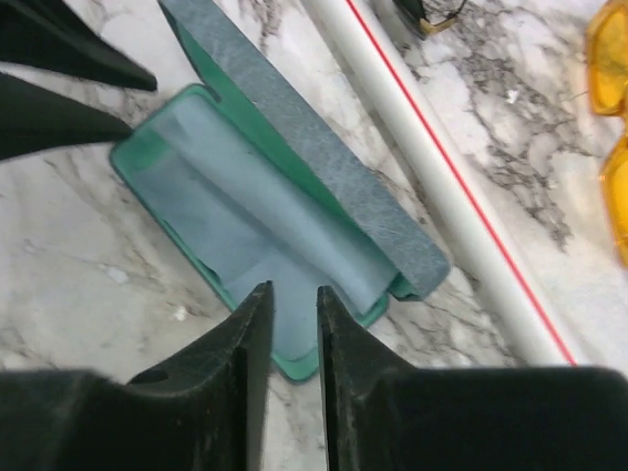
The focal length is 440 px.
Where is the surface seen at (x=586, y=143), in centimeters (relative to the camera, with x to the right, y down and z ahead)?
(15.3, -5.2, 24.3)

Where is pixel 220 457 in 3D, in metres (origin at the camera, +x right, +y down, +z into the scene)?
(-0.014, 0.032, 0.063)

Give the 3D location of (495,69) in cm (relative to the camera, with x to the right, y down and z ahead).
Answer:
(10.5, -9.6, 25.1)

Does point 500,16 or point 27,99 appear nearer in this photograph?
point 27,99

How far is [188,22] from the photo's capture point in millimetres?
169

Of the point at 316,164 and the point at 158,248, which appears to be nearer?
the point at 316,164

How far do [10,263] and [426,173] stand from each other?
235 mm

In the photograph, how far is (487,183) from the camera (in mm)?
241

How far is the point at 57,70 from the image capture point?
14.6 centimetres

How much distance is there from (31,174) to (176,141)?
3.57 inches

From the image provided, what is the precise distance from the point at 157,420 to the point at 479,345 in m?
0.21

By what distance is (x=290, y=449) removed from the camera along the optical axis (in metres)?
0.22

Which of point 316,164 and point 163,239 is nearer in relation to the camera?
point 316,164

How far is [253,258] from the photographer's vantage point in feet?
0.74

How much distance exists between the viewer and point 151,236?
0.793 feet

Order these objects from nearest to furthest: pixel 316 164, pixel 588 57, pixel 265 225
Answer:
pixel 316 164
pixel 265 225
pixel 588 57

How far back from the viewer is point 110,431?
3.7 cm

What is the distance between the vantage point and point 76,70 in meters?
0.15

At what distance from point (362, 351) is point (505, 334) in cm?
17.0

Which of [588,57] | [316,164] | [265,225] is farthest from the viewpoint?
[588,57]

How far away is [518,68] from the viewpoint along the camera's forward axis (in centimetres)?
25.1

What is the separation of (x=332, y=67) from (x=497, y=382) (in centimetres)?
24.7

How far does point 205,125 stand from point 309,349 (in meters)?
0.13
